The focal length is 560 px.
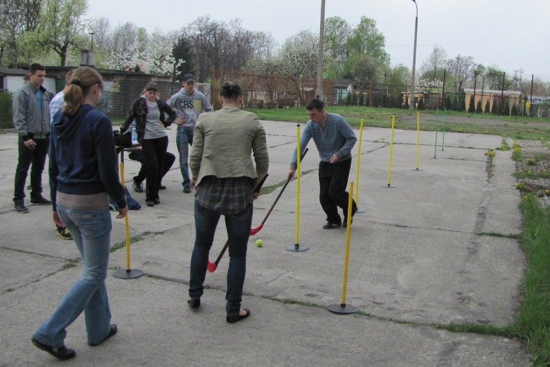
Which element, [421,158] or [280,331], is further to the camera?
[421,158]

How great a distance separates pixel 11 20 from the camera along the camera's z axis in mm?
37688

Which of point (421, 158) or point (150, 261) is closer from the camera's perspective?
point (150, 261)

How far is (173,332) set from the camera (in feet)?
13.6

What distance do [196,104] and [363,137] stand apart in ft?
36.5

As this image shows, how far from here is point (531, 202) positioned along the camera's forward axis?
8797 millimetres

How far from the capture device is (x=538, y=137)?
865 inches

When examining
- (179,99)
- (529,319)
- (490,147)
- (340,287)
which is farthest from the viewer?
(490,147)

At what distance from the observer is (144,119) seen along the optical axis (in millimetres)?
8336

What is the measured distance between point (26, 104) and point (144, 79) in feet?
53.6

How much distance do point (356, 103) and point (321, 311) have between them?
42.9 m

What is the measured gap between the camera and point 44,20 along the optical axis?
4128 cm

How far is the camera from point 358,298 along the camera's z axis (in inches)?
194

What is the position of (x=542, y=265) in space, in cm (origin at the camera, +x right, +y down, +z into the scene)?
(264, 81, 550)

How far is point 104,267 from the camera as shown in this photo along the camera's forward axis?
3734 millimetres

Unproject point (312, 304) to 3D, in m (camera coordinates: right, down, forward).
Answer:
(0.32, 1.03, 4.76)

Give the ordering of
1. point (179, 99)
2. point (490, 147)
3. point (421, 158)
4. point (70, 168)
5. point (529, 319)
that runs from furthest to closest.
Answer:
point (490, 147)
point (421, 158)
point (179, 99)
point (529, 319)
point (70, 168)

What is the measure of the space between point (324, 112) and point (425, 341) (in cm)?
349

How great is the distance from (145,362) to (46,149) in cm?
511

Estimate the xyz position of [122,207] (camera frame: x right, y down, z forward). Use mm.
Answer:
(-1022, 158, 3729)

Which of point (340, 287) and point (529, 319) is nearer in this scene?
point (529, 319)

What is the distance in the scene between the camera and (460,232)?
24.0 ft

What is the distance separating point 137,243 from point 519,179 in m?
8.48
